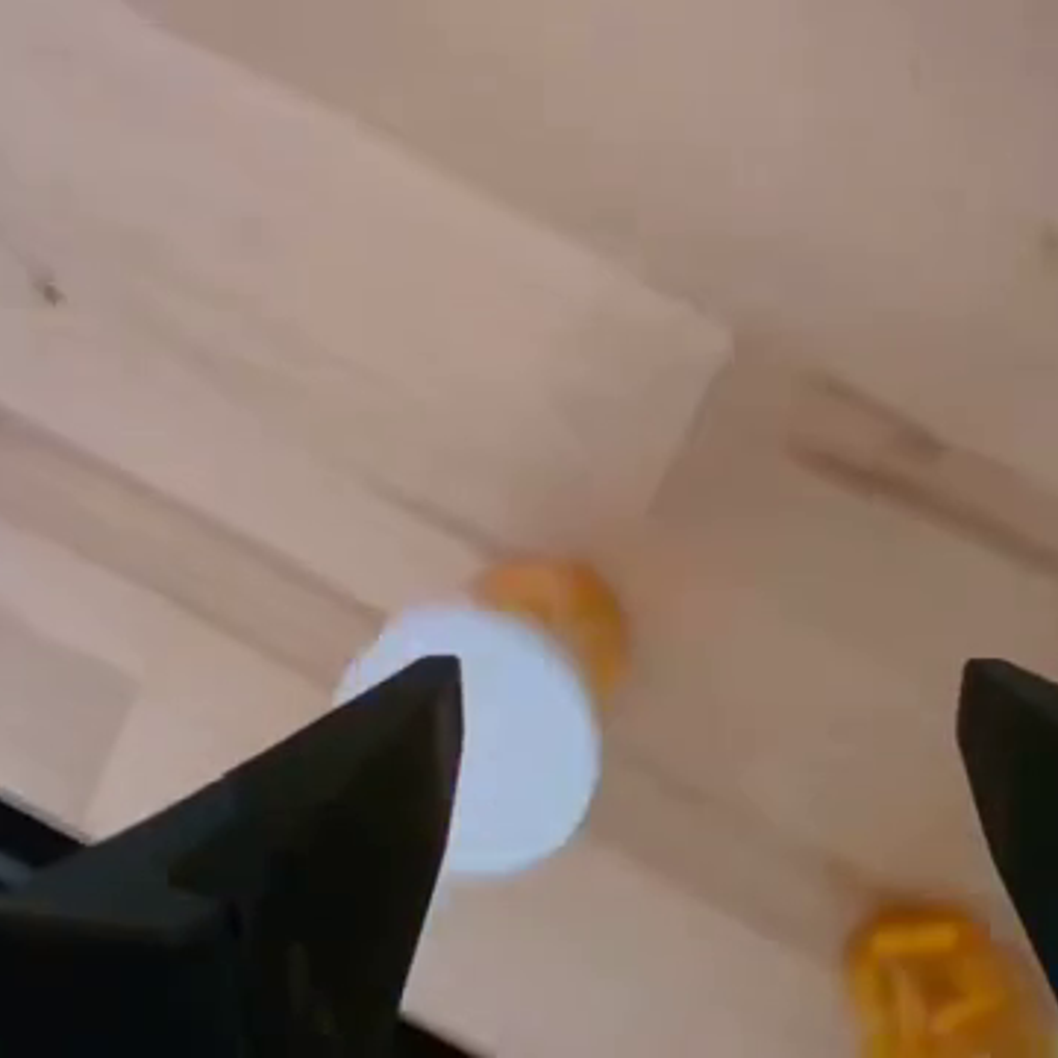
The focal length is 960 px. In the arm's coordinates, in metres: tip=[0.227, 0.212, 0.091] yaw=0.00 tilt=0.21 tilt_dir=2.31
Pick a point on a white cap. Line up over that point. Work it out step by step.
White cap: pixel (498, 745)
Going straight down, the gripper lands at: (752, 511)
Gap right in the image ≈ -0.040 m
Gap up in the image ≈ -0.029 m
Image right, in the arm's axes = (cos(yaw), sin(yaw)) = (cos(0.00), sin(0.00)) = (1.000, 0.000)
Image up, in the arm's axes = (-sin(yaw), cos(yaw)) = (0.000, 1.000)
Move = gap right · image right + gap up · image up = -0.040 · (1.000, 0.000) + (-0.029) · (0.000, 1.000) = (-0.040, -0.029) m
New position = tip + move = (0.227, 0.212) + (-0.040, -0.029) = (0.187, 0.183) m
Distance to move = √((-0.040)² + (-0.029)²) = 0.049 m
Lined up already (within 0.02 m)? 0.049 ≥ 0.02, so no
